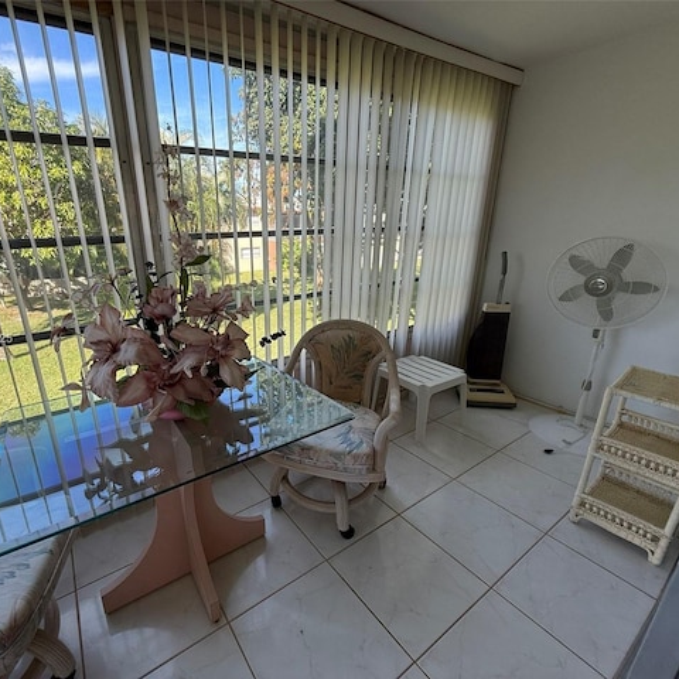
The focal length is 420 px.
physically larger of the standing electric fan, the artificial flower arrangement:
The standing electric fan.
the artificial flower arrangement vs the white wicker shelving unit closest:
The artificial flower arrangement.
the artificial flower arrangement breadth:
0.52 meters.
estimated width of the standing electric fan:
0.45 meters.
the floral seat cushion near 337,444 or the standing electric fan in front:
The floral seat cushion.
